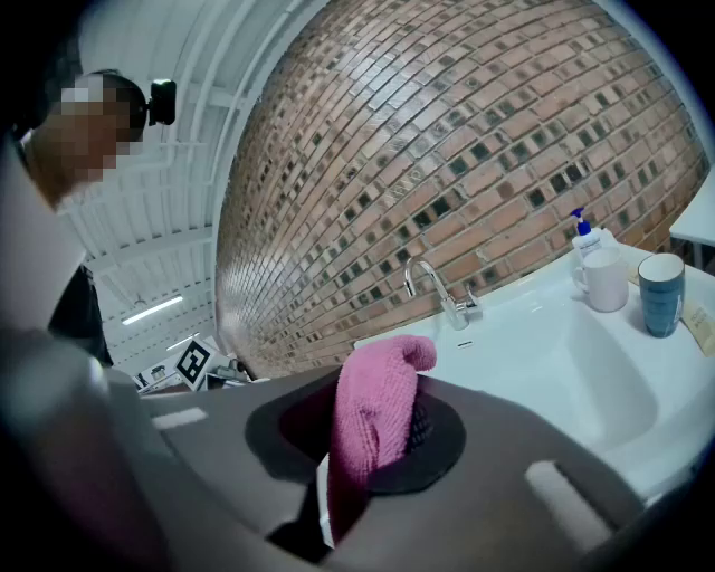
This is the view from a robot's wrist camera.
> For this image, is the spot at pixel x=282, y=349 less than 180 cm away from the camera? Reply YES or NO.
YES
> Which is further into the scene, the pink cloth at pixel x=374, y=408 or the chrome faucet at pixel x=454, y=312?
the chrome faucet
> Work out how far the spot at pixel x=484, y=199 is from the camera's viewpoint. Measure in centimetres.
about 35.8 cm
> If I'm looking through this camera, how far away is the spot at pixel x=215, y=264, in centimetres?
about 196.4 cm
